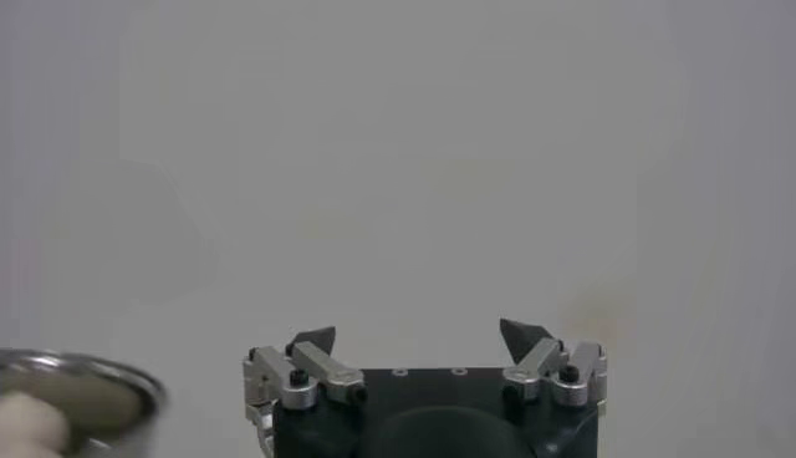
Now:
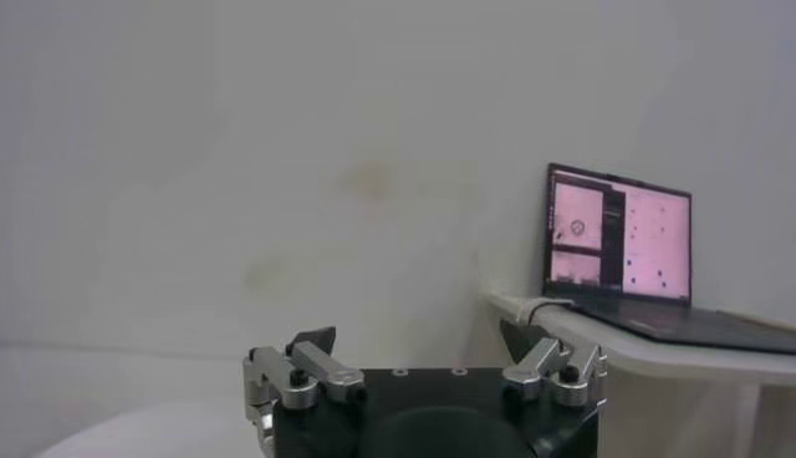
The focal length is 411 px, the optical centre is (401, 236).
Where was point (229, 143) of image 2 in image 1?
[435, 281]
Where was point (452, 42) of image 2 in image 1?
[711, 132]
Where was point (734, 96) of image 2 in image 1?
out of view
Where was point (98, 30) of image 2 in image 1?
[315, 176]
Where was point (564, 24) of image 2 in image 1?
out of view
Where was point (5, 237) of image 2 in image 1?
[229, 383]
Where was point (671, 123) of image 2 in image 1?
out of view
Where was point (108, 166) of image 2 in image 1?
[317, 310]
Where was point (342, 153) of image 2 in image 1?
[569, 287]
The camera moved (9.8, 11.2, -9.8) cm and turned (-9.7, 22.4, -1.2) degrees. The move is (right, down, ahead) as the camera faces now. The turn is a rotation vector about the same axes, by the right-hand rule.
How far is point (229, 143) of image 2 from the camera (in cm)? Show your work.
Same point in image 1: (435, 281)
Lens distortion: small
Corrected for the turn = (435, 281) rotated by (9.7, -22.4, 1.2) degrees = (270, 210)
Disparity in y = 210 - 143 = 67 px
Pixels from centre = 210 - 236 = -26 px
Depth = (focal length × move down - pixels from centre × move ahead) / disparity = (411 × 11.2 - (-26) × (-9.8)) / 67 = (4603.2 - 254.8) / 67 = 4348.4 / 67 = 64.9 cm
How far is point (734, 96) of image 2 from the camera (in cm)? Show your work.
Same point in image 1: out of view, so can't triangulate
Depth by eye ≈ 93.3 cm
